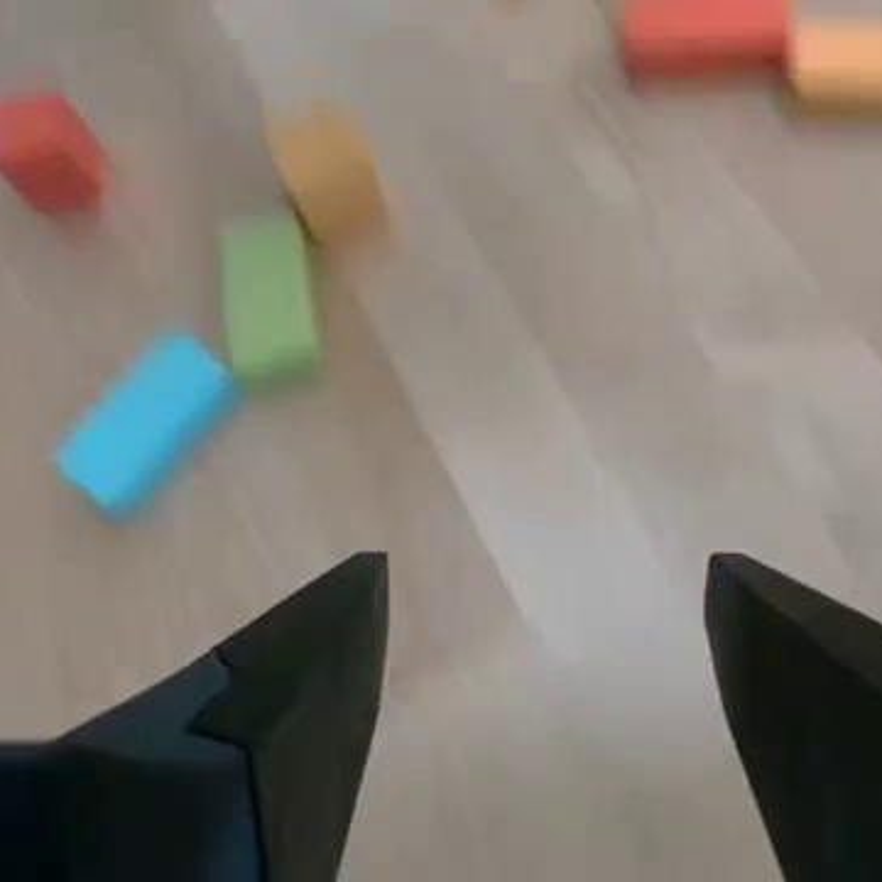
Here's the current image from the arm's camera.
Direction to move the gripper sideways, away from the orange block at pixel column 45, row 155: right.
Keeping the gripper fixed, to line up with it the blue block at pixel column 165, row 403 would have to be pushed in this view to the right.
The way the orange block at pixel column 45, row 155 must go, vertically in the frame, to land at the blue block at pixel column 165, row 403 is down.
